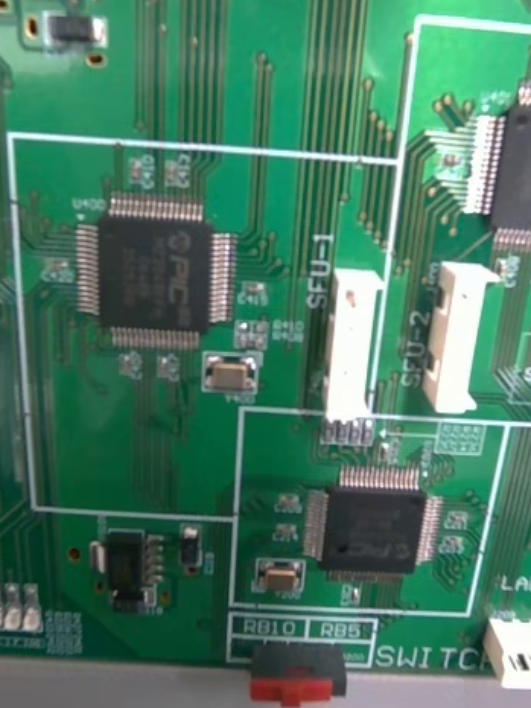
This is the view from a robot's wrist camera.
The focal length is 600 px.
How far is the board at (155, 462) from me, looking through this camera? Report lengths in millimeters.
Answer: 59 mm
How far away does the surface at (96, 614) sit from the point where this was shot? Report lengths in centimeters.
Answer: 6.5 cm
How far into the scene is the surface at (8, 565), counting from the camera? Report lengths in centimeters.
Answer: 6.3 cm
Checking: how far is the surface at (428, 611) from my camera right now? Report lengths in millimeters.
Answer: 65 mm
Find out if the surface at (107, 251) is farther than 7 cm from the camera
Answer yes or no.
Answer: No
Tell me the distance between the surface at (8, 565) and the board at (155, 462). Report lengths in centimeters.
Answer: 2.0 cm
